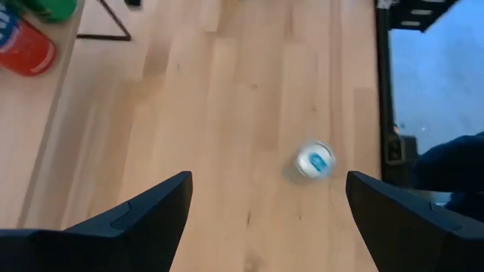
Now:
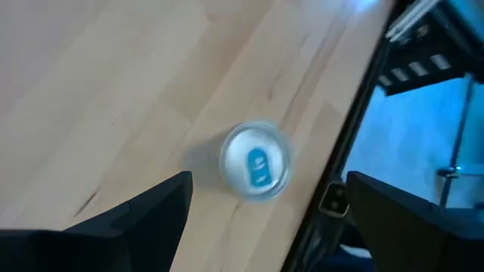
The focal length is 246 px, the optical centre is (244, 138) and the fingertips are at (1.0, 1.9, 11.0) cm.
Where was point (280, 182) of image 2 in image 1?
[331, 164]
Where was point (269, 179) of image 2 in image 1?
[325, 165]
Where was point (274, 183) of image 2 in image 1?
[329, 165]
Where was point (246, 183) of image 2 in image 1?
[317, 172]
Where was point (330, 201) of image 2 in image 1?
[391, 153]
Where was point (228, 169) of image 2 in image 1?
[305, 171]
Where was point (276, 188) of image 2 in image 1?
[331, 167]
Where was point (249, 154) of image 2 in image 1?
[310, 158]
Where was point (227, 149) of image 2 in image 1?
[298, 161]
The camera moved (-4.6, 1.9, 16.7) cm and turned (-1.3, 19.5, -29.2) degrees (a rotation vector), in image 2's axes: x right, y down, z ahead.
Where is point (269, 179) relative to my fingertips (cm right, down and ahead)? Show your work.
In image 1: (325, 165)
Lens distortion: small
Corrected for the turn = (325, 165) rotated by (1.3, -19.5, 29.2) degrees = (221, 173)
Shift in x = 221 − 269 = -48 px
Pixels from centre = 221 − 244 = -23 px
Depth = (focal length × move right − pixels from centre × move ahead) ÷ shift = (246 × (-4.6) − (-23) × 16.7) ÷ (-48) = (-1131.6 − (-384.1)) ÷ (-48) = -747.5 ÷ (-48) = 15.6 cm
Right of the camera = (x − centre x) × depth ÷ focal length = (269 − 244) × 15.6 ÷ 246 = 1.6 cm
Down from the camera = (y − centre y) × depth ÷ focal length = (179 − 138) × 15.6 ÷ 246 = 2.6 cm
Offset = (right, down, depth) − fingertips = (1.6, 2.6, 15.6) − (1.0, 1.9, 11.0) = (0.6, 0.7, 4.6) cm
Is that point where the fingertips would close? no
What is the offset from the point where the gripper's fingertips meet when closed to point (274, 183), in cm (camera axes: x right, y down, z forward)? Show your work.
In image 1: (329, 165)
Lens distortion: small
Corrected for the turn = (329, 165) rotated by (1.3, -19.5, 29.2) degrees = (224, 174)
Shift in x = 224 − 274 = -50 px
Pixels from centre = 224 − 244 = -20 px
Depth = (focal length × move right − pixels from centre × move ahead) ÷ shift = (246 × (-4.6) − (-20) × 16.7) ÷ (-50) = (-1131.6 − (-334)) ÷ (-50) = -797.6 ÷ (-50) = 16.0 cm
Right of the camera = (x − centre x) × depth ÷ focal length = (274 − 244) × 16.0 ÷ 246 = 2.0 cm
Down from the camera = (y − centre y) × depth ÷ focal length = (183 − 138) × 16.0 ÷ 246 = 2.9 cm
Offset = (right, down, depth) − fingertips = (2.0, 2.9, 16.0) − (1.0, 1.9, 11.0) = (1.0, 1.0, 5.0) cm
Is that point where the fingertips would close? no
